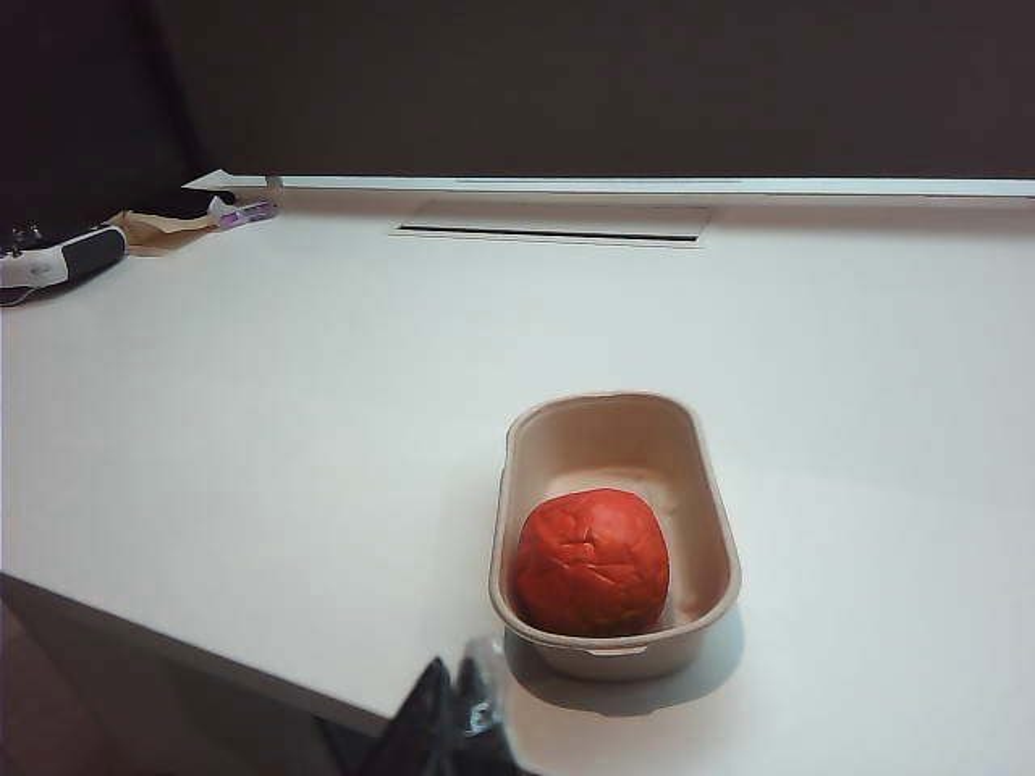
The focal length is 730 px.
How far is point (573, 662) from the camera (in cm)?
32.8
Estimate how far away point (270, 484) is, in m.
0.508
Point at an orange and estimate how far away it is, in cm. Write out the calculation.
Position in the image: (591, 561)
Opposite edges: (511, 563), (668, 563)
Span in the image = 668 - 511 = 157 px
True span ≈ 7.2 cm
Depth = focal length × true span / span in the image = 730 × 7.2 / 157 = 33.5 cm
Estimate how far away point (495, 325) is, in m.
0.663
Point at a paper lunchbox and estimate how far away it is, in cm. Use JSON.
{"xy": [705, 534], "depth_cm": 37.5}
